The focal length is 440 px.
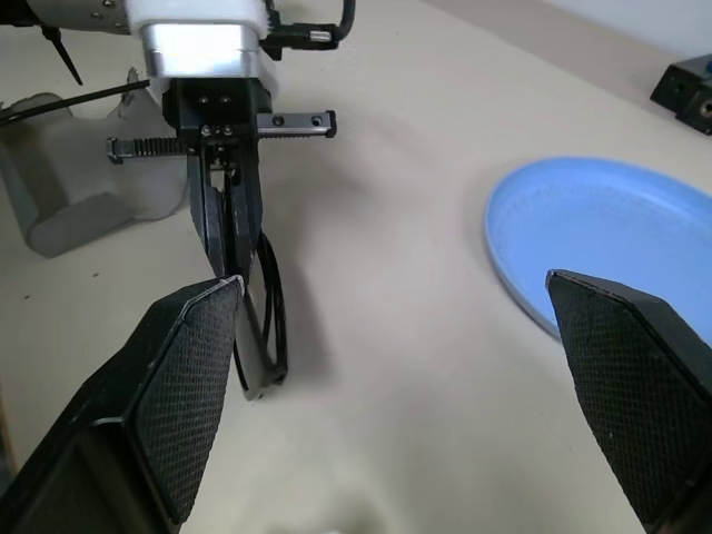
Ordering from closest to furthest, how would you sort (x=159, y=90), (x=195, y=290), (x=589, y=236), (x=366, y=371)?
1. (x=195, y=290)
2. (x=159, y=90)
3. (x=366, y=371)
4. (x=589, y=236)

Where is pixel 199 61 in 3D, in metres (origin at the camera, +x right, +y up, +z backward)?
(-0.059, 0.077, -0.165)

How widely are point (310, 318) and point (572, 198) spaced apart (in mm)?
220

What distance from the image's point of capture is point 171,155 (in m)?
0.226

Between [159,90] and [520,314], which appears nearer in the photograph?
[159,90]

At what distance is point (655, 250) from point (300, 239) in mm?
242

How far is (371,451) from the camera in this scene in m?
0.203

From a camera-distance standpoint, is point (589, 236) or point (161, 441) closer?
point (161, 441)

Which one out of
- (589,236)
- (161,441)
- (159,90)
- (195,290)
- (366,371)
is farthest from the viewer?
(589,236)

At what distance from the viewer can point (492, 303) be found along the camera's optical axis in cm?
26.4

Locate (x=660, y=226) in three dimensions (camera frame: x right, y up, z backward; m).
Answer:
(0.222, 0.027, -0.315)

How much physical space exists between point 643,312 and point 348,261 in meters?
0.215

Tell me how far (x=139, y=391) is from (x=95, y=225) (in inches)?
10.16

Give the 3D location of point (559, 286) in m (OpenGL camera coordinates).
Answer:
(0.045, -0.005, -0.097)

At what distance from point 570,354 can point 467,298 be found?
0.572ft

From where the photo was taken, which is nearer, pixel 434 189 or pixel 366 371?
pixel 366 371

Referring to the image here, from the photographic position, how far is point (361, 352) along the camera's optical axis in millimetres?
237

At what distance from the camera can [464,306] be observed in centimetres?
26.2

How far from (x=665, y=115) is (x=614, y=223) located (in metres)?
0.228

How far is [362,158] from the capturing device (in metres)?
0.357

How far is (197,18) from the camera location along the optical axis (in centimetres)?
15.2

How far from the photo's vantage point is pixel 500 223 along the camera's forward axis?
30.0 cm

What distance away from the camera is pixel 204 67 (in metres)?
0.166
